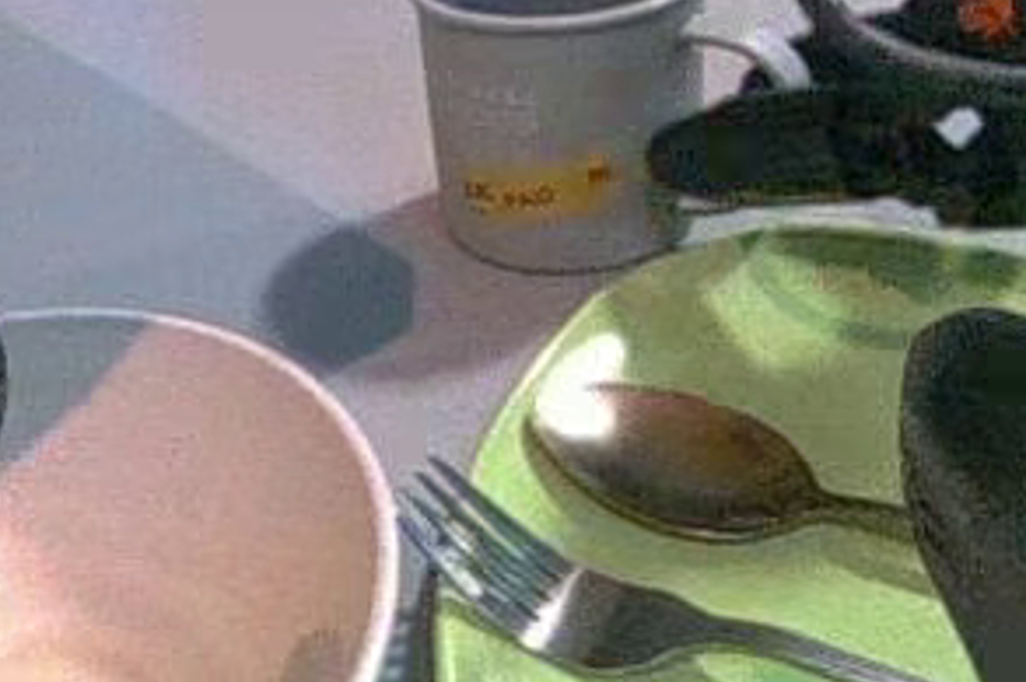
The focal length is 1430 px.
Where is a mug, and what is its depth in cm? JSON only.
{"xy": [569, 71], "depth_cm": 35.7}
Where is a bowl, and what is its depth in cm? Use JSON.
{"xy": [162, 624], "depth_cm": 28.1}
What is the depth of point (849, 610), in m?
0.281
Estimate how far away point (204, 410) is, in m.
0.285
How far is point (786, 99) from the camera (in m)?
0.335
